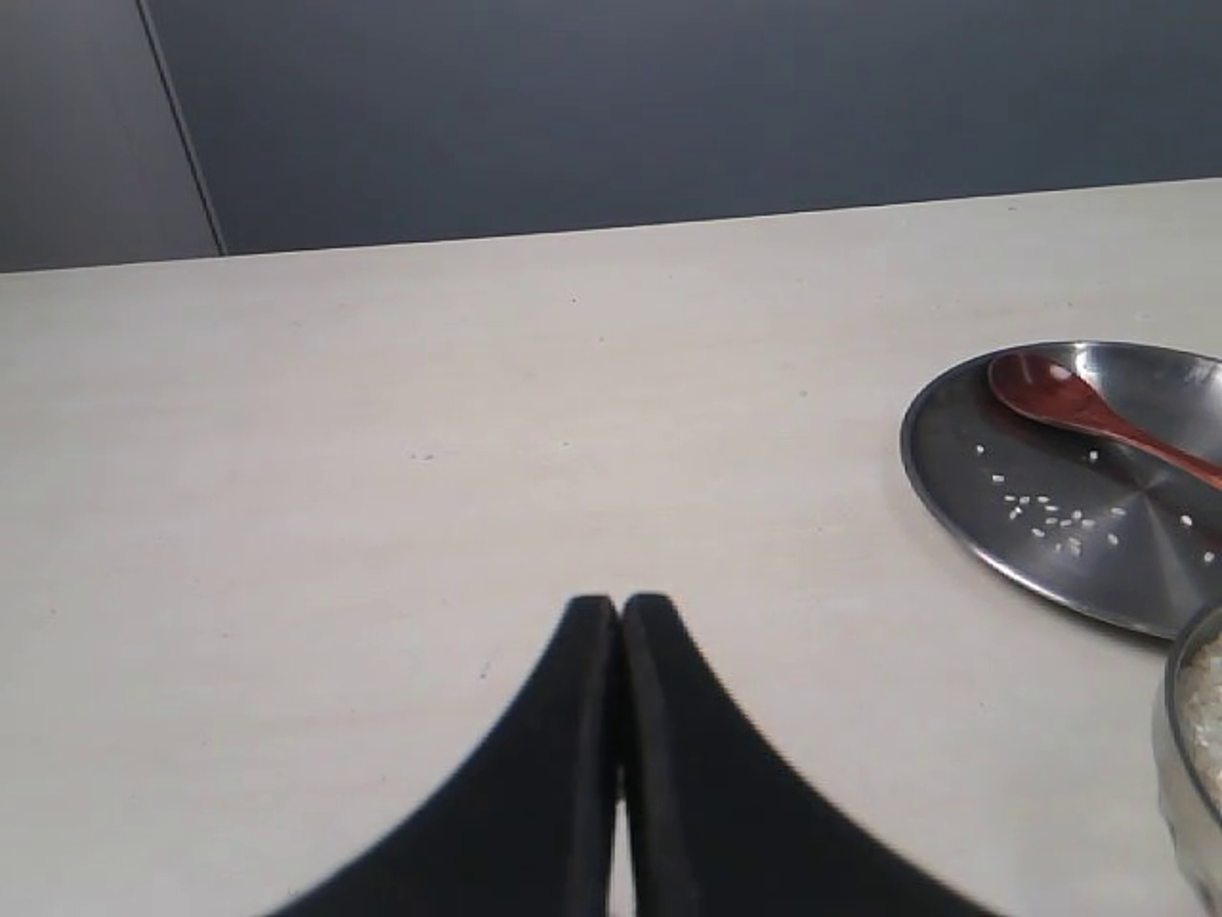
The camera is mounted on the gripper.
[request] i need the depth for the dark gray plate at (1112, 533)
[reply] around 0.394 m
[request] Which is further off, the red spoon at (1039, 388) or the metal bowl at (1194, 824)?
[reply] the red spoon
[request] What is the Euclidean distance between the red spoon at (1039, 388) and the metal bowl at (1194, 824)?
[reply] around 0.271 m
